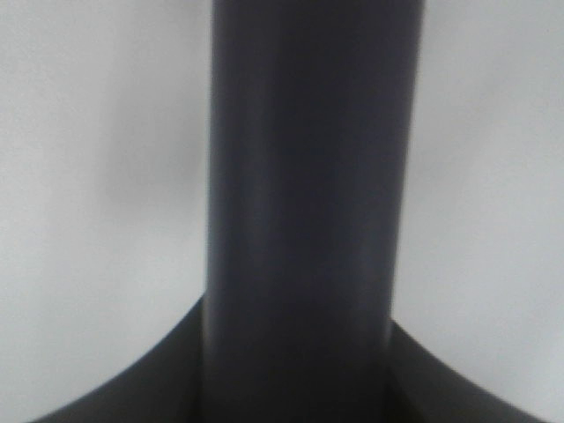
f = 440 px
How far into the scene is the point at (429,204), counting from the camera?
a. 41.1 centimetres b. 23.4 centimetres
=> b
What's the range from the camera to the point at (407,359)?
a. 7.9 centimetres b. 17.1 centimetres c. 11.6 centimetres
=> a
I'd like the distance from the camera to the point at (44,367).
a. 21.5 centimetres b. 33.1 centimetres
=> a
What depth does the camera see the point at (452,347) at?
a. 54.5 centimetres b. 14.4 centimetres c. 106.3 centimetres d. 28.0 centimetres
=> d
I need to know if the point at (113,145) is closer than 8 centimetres to the camera.
a. No b. Yes
=> a
how far between the point at (113,145) and the point at (452,347)
a. 16.4 centimetres b. 23.3 centimetres
=> b
